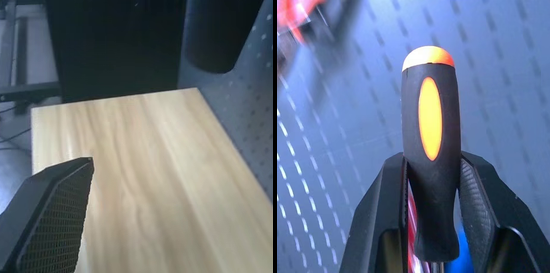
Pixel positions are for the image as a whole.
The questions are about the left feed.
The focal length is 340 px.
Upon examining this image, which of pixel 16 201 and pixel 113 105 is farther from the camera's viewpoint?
pixel 113 105

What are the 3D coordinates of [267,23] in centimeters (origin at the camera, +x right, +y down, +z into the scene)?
(14.6, -12.6, 36.3)

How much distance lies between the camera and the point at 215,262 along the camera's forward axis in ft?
1.18

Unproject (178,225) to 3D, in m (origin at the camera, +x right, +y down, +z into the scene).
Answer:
(0.049, 0.104, 0.394)

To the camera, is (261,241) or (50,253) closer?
(50,253)

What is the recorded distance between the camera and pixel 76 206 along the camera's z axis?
89 mm

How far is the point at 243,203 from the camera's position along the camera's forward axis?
41.5 cm

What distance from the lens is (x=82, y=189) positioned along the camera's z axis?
0.10m

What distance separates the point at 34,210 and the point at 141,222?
0.34 m

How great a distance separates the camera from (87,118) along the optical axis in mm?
545

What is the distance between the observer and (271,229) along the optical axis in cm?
38.6

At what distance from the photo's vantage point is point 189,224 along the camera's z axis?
1.295 ft

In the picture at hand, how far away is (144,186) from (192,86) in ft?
0.88

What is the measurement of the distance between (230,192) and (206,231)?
7.1 cm

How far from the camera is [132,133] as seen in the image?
1.695 ft

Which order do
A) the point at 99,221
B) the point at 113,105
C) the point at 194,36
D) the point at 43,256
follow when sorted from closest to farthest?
the point at 43,256 < the point at 194,36 < the point at 99,221 < the point at 113,105

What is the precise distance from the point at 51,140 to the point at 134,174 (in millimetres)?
138

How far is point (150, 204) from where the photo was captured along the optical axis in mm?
419

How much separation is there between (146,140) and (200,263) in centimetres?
20.4

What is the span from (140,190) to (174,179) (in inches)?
1.88

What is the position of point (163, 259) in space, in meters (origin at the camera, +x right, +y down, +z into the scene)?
(0.030, 0.132, 0.364)

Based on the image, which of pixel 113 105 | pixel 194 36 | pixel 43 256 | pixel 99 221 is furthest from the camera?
pixel 113 105

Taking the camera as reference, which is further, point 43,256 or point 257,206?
point 257,206
